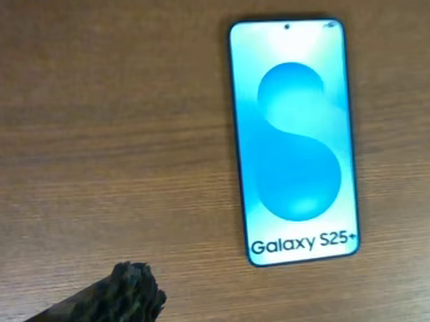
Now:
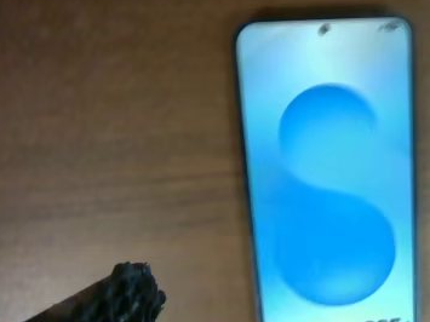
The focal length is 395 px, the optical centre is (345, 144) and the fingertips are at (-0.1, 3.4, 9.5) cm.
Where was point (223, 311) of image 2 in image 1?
[215, 229]
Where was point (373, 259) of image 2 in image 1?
[325, 186]
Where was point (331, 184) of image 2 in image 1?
[296, 132]
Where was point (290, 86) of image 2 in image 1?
[265, 64]
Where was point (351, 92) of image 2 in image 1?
[306, 68]
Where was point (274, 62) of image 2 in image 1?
[254, 48]
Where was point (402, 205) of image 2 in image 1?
[344, 148]
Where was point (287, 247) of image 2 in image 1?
[265, 177]
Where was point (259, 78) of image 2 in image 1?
[245, 59]
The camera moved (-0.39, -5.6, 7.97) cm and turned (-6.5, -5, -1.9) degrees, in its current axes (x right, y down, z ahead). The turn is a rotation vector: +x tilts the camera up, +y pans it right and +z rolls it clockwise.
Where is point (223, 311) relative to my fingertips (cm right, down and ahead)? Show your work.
In image 1: (215, 229)
Lens distortion: small
With the camera's turn undone = (215, 229) rotated by (6.5, 5, 1.9) degrees = (252, 178)
Shift in y = 178 - 311 = -133 px
Pixels from centre = 178 - 144 = 34 px
Depth = (focal length * move down - pixels from centre * move ahead) / shift = (395 * (-5.6) - 34 * 7.97) / (-133) = (-2212 - 270.98) / (-133) = -2482.98 / (-133) = 18.7 cm
Right of the camera = (x - centre x) * depth / focal length = (223 - 345) * 18.7 / 395 = -5.8 cm
Down from the camera = (y - centre y) * depth / focal length = (311 - 144) * 18.7 / 395 = 7.9 cm
Offset = (right, down, depth) - fingertips = (-5.8, 7.9, 18.7) - (-0.1, 3.4, 9.5) = (-5.7, 4.5, 9.2) cm
If I closed now, would that point be between the fingertips? no
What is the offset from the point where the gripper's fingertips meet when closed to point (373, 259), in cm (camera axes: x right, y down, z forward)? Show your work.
In image 1: (325, 186)
Lens distortion: small
With the camera's turn undone = (325, 186) rotated by (6.5, 5, 1.9) degrees = (359, 141)
Shift in y = 141 - 259 = -118 px
Pixels from centre = 141 - 144 = -3 px
Depth = (focal length * move down - pixels from centre * move ahead) / shift = (395 * (-5.6) - (-3) * 7.97) / (-118) = (-2212 - (-23.91)) / (-118) = -2188.09 / (-118) = 18.5 cm
Right of the camera = (x - centre x) * depth / focal length = (373 - 345) * 18.5 / 395 = 1.3 cm
Down from the camera = (y - centre y) * depth / focal length = (259 - 144) * 18.5 / 395 = 5.4 cm
Offset = (right, down, depth) - fingertips = (1.3, 5.4, 18.5) - (-0.1, 3.4, 9.5) = (1.4, 2.0, 9.0) cm
If I closed now, would that point be between the fingertips? no
